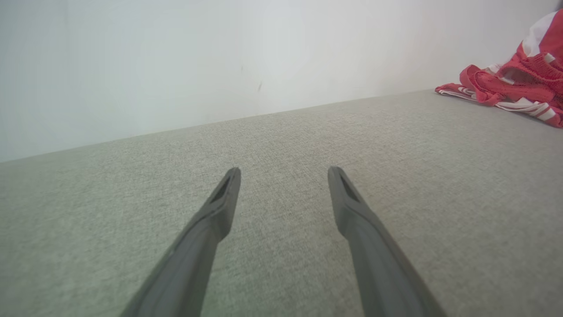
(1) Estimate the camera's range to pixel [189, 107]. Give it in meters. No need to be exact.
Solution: 0.40
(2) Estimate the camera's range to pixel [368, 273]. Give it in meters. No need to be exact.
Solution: 0.06
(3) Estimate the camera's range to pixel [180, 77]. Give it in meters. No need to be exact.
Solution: 0.37
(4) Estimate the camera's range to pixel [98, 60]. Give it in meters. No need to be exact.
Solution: 0.31
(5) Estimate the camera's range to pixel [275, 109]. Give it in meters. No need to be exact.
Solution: 0.49
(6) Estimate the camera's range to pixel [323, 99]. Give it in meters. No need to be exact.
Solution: 0.53
